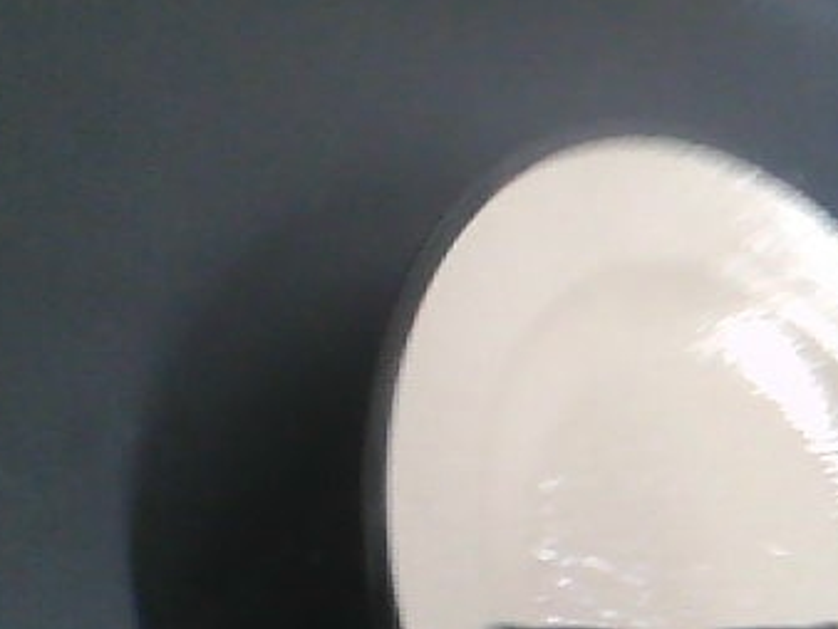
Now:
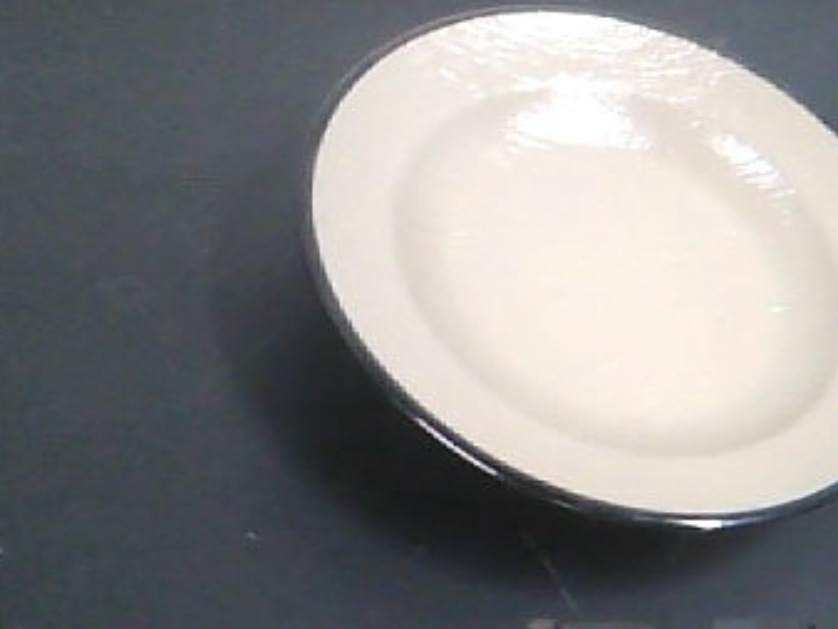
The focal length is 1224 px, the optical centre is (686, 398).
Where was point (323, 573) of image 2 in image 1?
out of view
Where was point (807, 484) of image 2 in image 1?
out of view
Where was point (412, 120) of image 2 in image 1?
[544, 324]
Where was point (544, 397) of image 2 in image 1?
out of view
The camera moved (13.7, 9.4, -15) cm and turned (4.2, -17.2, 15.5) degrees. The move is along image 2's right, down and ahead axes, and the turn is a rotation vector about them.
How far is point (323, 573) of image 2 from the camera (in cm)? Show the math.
Match in image 1: out of view, so can't triangulate
Depth by eye ≈ 37.3 cm
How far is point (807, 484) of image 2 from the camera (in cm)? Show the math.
Match in image 1: out of view, so can't triangulate
Depth by eye ≈ 37.8 cm
